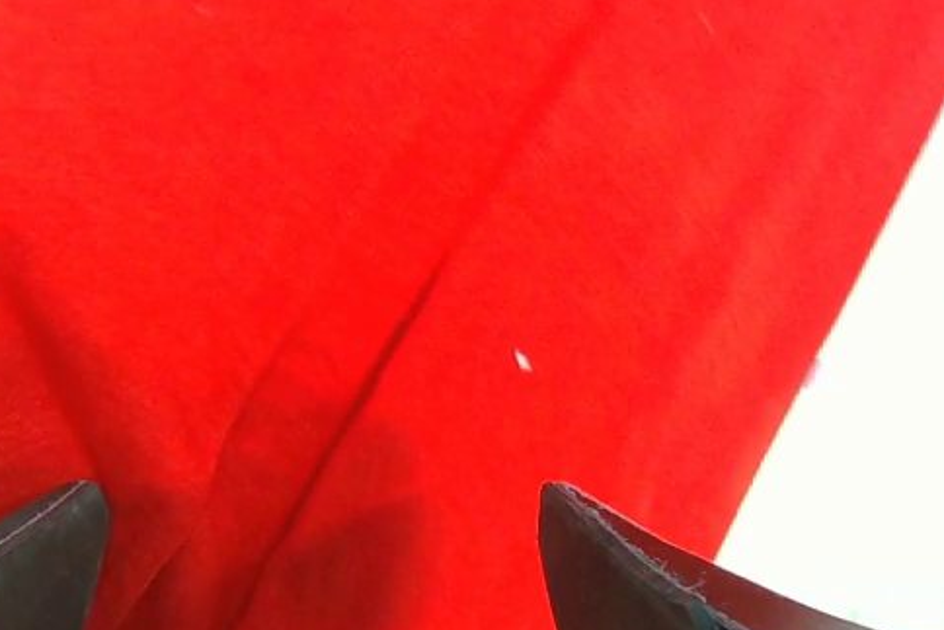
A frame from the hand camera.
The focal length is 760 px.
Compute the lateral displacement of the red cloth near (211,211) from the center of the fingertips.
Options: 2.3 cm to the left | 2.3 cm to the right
2.3 cm to the left
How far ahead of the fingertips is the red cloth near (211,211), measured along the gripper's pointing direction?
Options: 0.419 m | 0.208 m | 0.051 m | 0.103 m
0.051 m
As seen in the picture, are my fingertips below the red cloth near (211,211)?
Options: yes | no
yes
